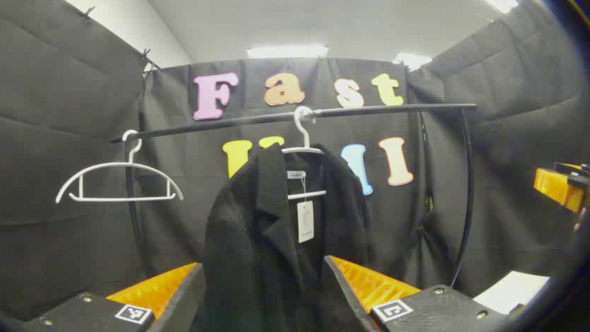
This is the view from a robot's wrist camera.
Input: Locate the black jacket and estimate the distance from the camera (metres).
Output: [260, 260], 0.3 meters
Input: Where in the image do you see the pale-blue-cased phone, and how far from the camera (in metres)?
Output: I don't see the pale-blue-cased phone anywhere in the frame.
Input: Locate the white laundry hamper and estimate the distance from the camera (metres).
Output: I'd need a view that shows the white laundry hamper, and this one doesn't.
Input: Please determine how far apart the spot at [393, 81] and the spot at [400, 175] are. In metres, please. No need to be exact.
Output: 0.7 meters
Input: The spot at [129, 293] to the spot at [342, 18], how far? In metres, please. No need to be exact.
Output: 2.7 meters
Input: What distance separates the dark rail at [373, 110] from the camera? In metres, please. No need to be exact.
Output: 0.5 meters
